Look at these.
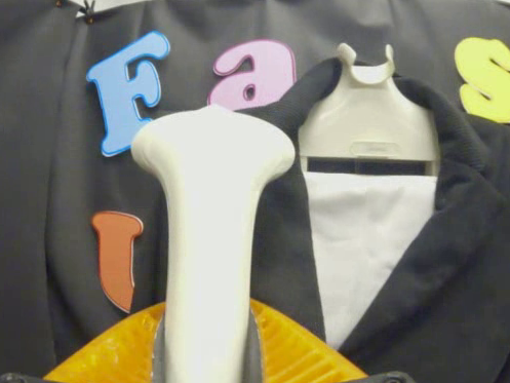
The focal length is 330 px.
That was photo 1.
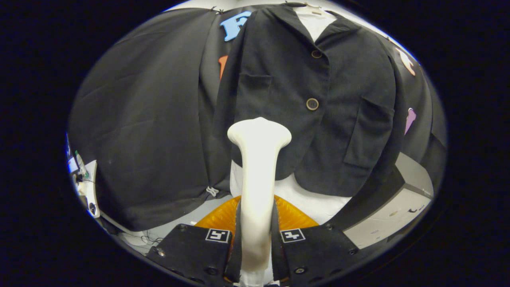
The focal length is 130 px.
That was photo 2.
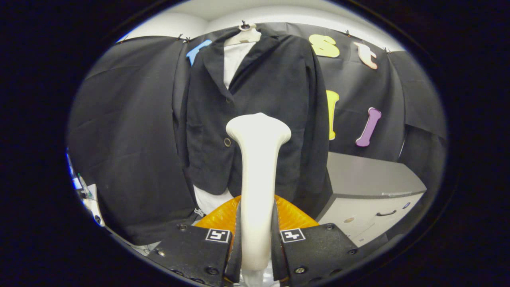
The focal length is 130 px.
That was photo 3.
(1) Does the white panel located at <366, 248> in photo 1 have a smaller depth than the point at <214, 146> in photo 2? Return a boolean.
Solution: True
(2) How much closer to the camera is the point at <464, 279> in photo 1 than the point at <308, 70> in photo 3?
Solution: 3.7 centimeters
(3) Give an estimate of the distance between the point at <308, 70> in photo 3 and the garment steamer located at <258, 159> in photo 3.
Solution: 30.7 centimeters
